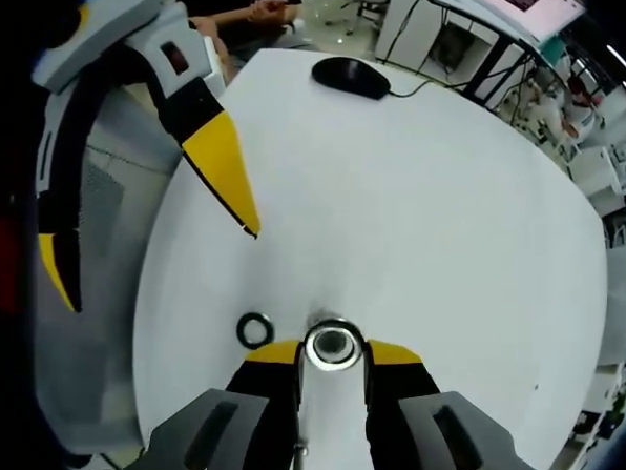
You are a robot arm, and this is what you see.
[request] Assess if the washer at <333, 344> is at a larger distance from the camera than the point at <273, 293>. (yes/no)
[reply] no
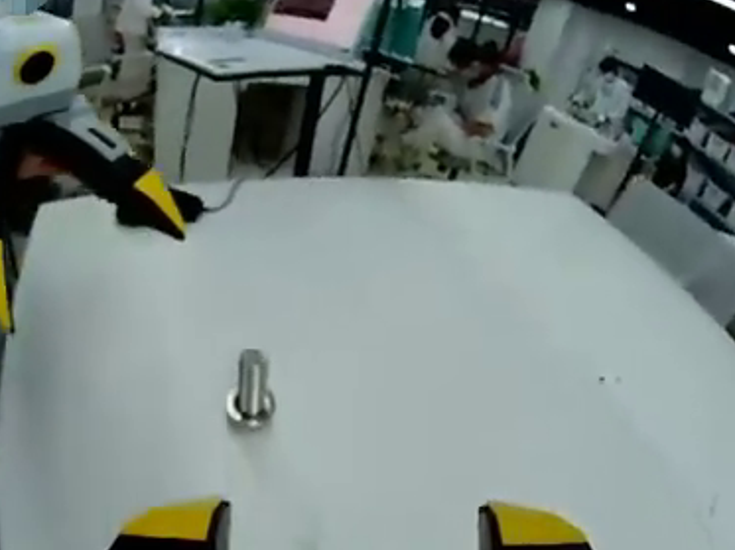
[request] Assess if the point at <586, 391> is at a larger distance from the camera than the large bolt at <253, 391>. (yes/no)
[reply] yes
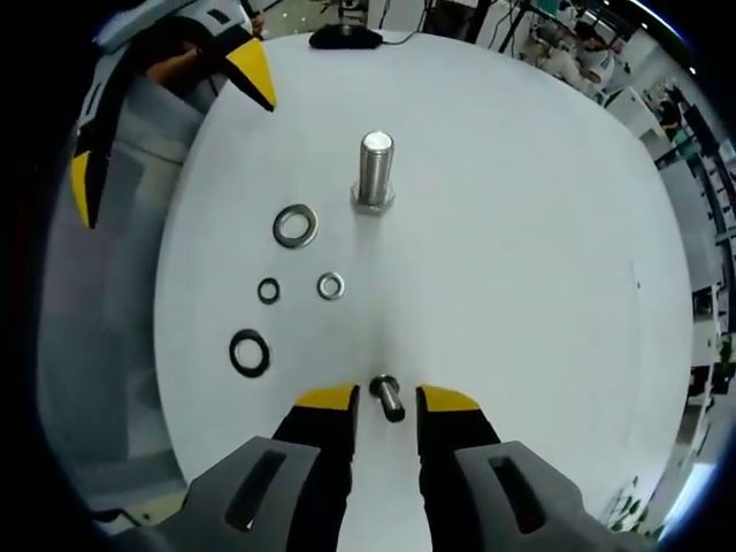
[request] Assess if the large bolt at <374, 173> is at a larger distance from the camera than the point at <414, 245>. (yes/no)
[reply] no
